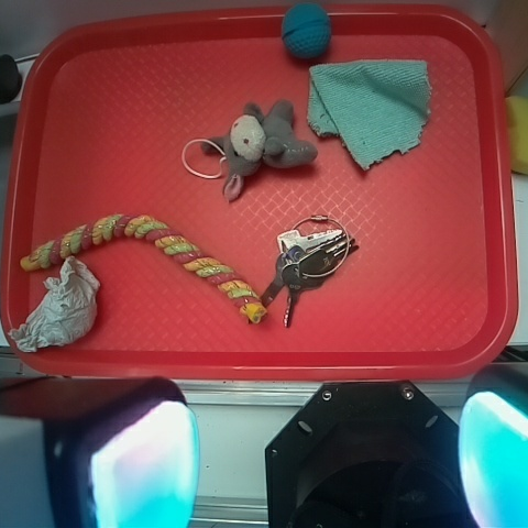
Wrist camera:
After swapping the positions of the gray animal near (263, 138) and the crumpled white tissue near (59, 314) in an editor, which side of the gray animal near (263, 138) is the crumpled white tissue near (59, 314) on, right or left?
right
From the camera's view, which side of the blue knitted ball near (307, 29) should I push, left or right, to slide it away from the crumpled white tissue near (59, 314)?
left
